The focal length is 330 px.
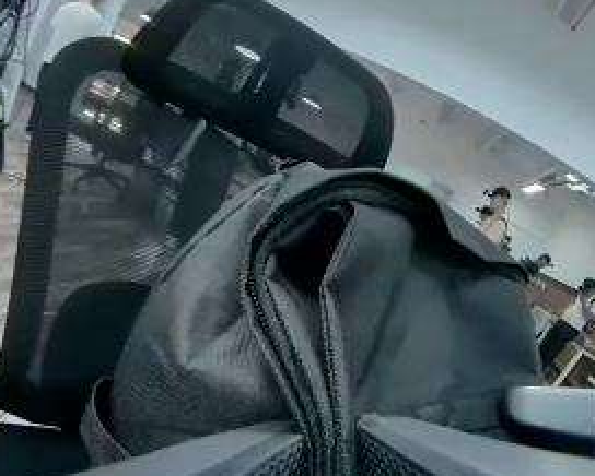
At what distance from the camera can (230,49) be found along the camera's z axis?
0.385 meters

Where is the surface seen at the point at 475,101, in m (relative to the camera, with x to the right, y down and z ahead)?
(1.627, -1.297, 2.706)

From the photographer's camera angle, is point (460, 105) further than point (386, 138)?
Yes

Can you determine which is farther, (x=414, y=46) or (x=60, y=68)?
(x=414, y=46)

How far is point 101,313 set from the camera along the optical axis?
0.409 m

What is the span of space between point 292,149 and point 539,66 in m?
3.313

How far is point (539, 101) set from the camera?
8.137 ft

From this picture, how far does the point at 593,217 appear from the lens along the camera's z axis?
3935 millimetres

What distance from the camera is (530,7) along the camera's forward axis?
2.338 m

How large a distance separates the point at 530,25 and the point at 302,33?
3396 millimetres

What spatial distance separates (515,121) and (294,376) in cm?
338.5

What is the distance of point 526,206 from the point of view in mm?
4630

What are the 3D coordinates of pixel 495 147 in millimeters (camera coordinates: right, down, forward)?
(3034, -1452, 4528)

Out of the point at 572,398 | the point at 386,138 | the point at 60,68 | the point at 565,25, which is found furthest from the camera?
the point at 565,25

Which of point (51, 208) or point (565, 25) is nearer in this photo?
point (51, 208)

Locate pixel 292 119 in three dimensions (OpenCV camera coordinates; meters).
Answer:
(-0.009, -0.165, 0.446)

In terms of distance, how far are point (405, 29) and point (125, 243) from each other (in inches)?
134.46

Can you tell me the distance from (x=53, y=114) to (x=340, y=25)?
11.431 feet

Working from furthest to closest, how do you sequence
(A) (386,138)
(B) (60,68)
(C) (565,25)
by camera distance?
(C) (565,25), (A) (386,138), (B) (60,68)

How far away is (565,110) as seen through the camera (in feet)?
7.855

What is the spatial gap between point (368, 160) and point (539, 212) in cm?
559.2

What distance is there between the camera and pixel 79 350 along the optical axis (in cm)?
40.5

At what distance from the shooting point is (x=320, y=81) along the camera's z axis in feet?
1.416
